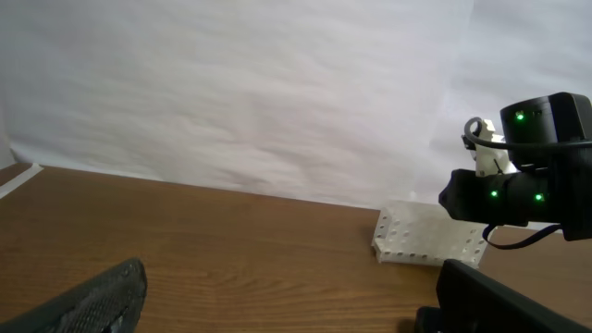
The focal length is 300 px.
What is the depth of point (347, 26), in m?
0.536
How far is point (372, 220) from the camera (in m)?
0.633
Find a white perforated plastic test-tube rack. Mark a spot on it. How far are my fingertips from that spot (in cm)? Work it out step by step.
Where the fingertips would meet: at (291, 277), depth ≈ 9.7 cm
White perforated plastic test-tube rack: at (420, 240), depth ≈ 49.9 cm
Forward = object depth - fingertip depth = 49.9 - 9.7 = 40.2 cm
Right of the fingertips ≈ 21.7 cm
Down from the fingertips ≈ 8.8 cm
Total distance = √(forward² + right² + down²) = √(40.2² + 21.7² + 8.8²) = 46.5 cm
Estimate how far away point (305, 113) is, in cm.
59.8
